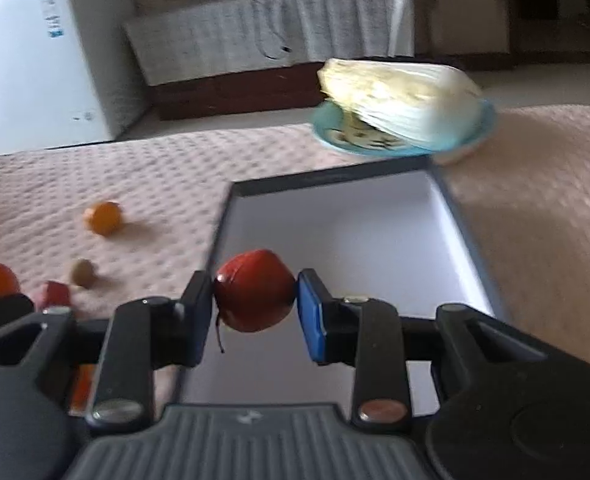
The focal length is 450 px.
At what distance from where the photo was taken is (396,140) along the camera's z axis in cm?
48.0

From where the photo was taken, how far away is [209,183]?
476mm

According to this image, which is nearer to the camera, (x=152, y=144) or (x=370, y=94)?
(x=370, y=94)

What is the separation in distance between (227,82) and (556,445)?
1.918m

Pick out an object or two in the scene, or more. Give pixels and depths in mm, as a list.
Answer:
- grey box (356, 243): 352 mm

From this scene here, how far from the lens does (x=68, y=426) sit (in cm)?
5.2

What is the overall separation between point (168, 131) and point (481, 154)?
1.690 metres

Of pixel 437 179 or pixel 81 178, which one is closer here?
pixel 437 179

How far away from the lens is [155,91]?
1.917 metres

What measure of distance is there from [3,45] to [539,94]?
94.60 inches

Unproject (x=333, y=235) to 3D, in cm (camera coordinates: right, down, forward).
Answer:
(3.1, -0.3, 36.4)

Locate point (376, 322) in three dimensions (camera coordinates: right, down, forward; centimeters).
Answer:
(1.7, 1.7, 9.2)

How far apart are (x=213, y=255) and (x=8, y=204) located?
1.242 ft

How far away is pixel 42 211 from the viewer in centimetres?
48.3

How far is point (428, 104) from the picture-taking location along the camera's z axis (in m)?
0.399

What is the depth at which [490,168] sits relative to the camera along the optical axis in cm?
40.5

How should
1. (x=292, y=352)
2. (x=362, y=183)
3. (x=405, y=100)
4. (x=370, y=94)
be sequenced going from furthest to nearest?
1. (x=370, y=94)
2. (x=405, y=100)
3. (x=362, y=183)
4. (x=292, y=352)

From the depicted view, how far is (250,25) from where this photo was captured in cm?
163.7
